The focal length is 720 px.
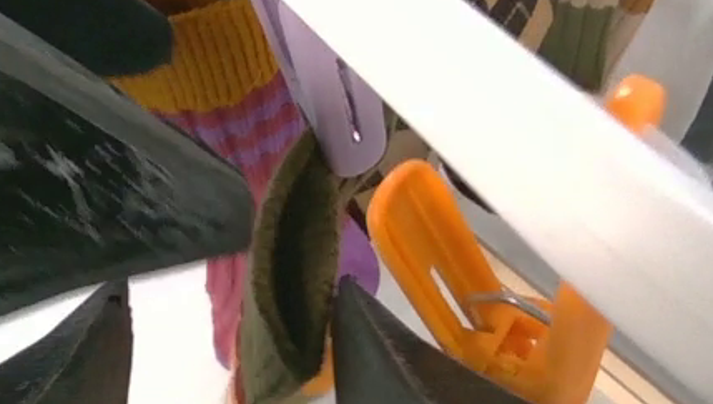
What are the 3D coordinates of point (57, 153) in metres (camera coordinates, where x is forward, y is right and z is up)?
(0.091, -0.040, 0.006)

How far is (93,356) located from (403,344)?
1.79 inches

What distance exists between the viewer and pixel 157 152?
0.097m

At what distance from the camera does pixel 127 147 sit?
9.5 cm

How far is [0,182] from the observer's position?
8.9 cm

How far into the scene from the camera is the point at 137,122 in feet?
0.309

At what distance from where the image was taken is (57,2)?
0.169m

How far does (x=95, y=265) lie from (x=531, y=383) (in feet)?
0.260

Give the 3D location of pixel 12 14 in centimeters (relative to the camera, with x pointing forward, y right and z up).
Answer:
(16.5, -8.4, 4.6)

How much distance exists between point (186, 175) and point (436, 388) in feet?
0.146

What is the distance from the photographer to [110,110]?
0.092 metres

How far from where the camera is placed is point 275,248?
150 millimetres

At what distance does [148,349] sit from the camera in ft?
1.780

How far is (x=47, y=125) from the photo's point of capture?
89mm

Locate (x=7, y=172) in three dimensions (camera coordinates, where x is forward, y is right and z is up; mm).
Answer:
(89, -46, 4)
